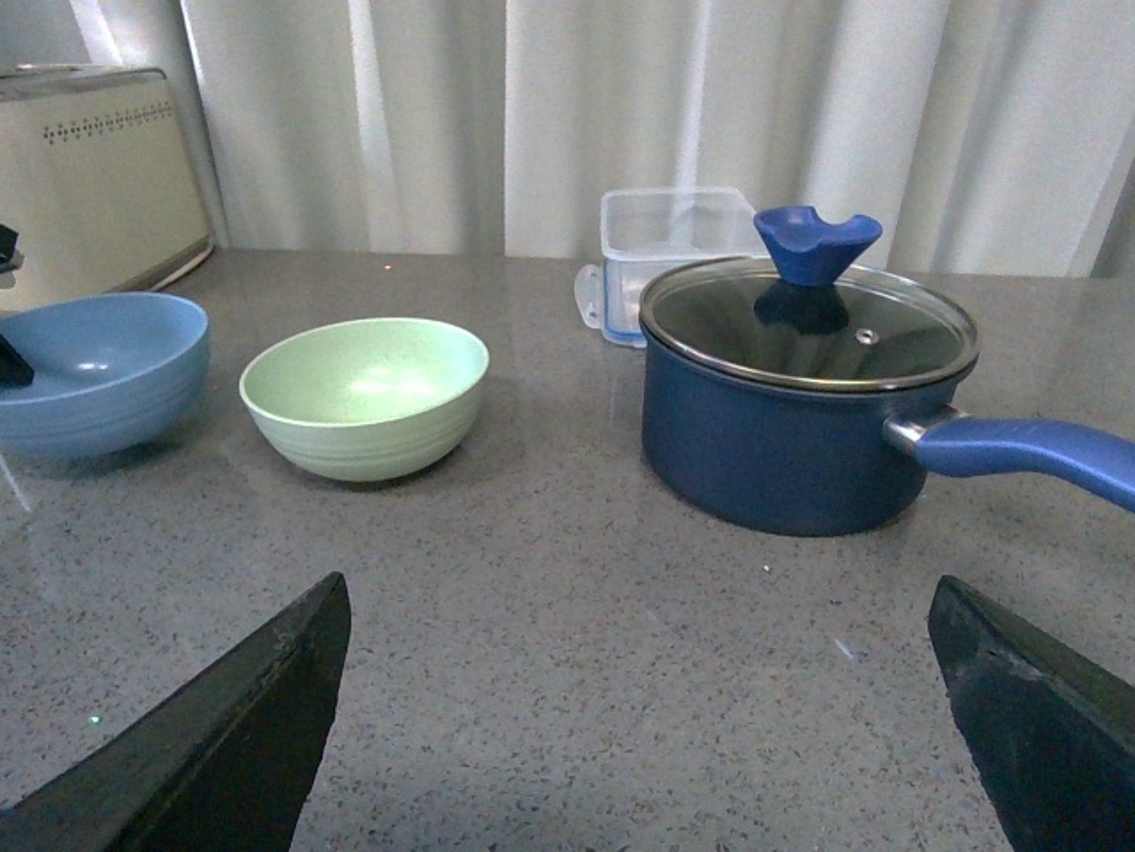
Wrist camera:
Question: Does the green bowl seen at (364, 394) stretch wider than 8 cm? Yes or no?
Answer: yes

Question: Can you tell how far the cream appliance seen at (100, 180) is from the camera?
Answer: The depth is 56.9 cm.

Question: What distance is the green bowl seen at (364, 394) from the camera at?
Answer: I'd estimate 44.0 cm.

